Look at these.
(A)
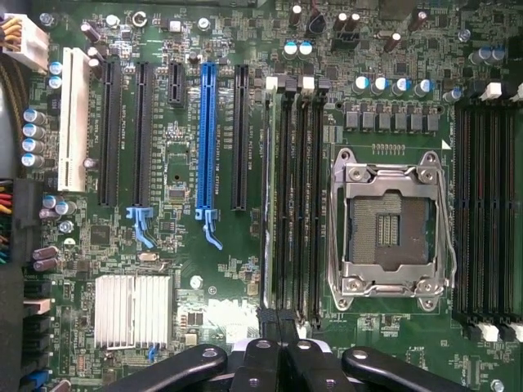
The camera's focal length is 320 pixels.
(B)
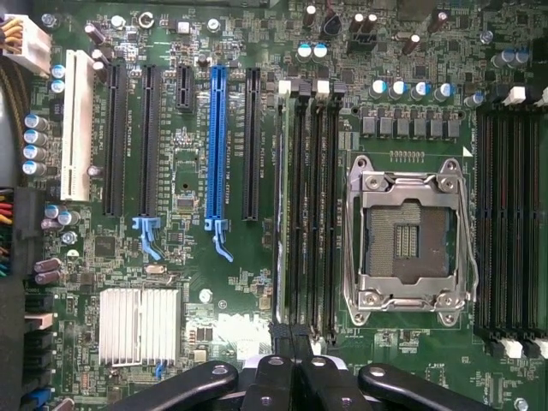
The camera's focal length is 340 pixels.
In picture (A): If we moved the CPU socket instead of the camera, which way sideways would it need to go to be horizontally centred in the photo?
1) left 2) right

1)

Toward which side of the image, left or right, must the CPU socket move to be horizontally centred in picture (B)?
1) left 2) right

1)

